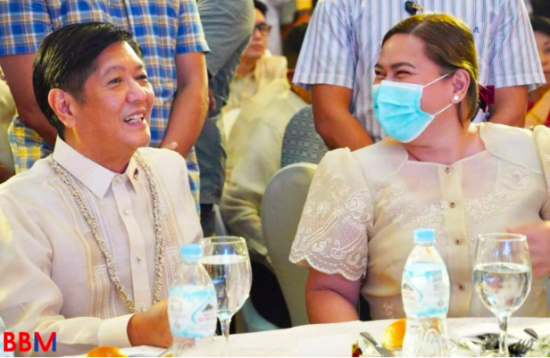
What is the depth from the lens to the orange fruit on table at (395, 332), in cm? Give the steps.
Edges: (398, 319), (391, 350)
True size parallel to the image plane ≈ 6.1 cm
Size in pixels = √((398 − 391)² + (350 − 319)²) = 32 px
Focal length ≈ 830 px
Distance = focal length × true size / size in pixels = 830 × 6.1 / 32 = 158.2 cm
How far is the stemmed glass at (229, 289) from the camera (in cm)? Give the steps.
Edges: (206, 237), (229, 356)
True size parallel to the image plane ≈ 22.4 cm
Size in pixels = √((229 − 206)² + (356 − 237)²) = 121 px
Distance = focal length × true size / size in pixels = 830 × 22.4 / 121 = 153.7 cm
